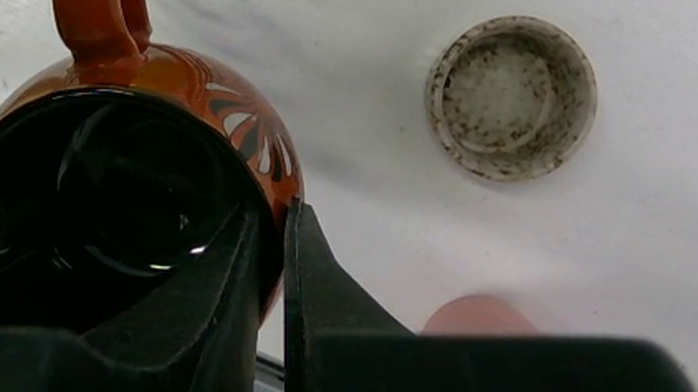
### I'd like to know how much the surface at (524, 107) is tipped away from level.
~2 degrees.

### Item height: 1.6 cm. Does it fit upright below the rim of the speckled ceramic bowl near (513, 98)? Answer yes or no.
Yes.

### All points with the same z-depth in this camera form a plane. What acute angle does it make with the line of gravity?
~77 degrees.

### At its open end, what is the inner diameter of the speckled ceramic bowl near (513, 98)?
~6.5 cm.

